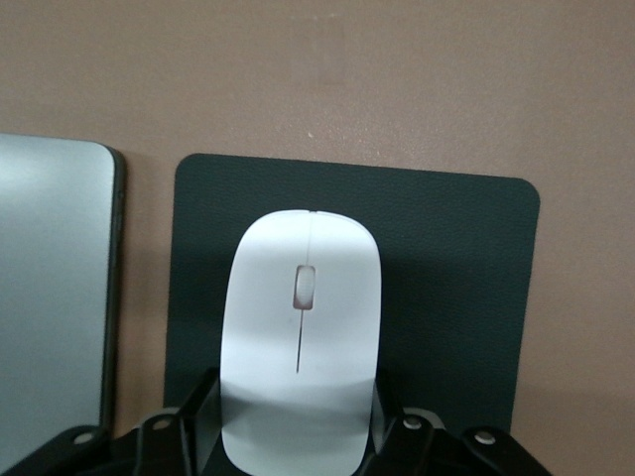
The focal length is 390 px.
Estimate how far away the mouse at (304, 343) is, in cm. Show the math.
True size: about 5.8 cm
Edges: (222, 339), (378, 348)
Size in the image = sqrt((378 - 222)^2 + (348 - 339)^2) = 156 px
Depth = focal length * true size / size in the image = 390 * 5.8 / 156 = 14.5 cm
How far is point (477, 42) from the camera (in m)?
0.167
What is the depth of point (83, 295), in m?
0.169
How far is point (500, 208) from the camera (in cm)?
17.1
